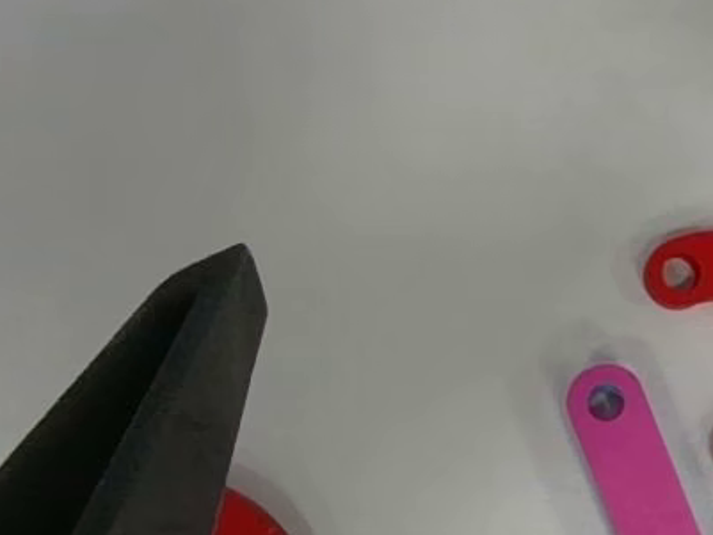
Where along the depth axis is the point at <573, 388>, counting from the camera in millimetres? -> 286 millimetres
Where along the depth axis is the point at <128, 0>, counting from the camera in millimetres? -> 320 millimetres
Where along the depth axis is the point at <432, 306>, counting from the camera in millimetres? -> 302 millimetres
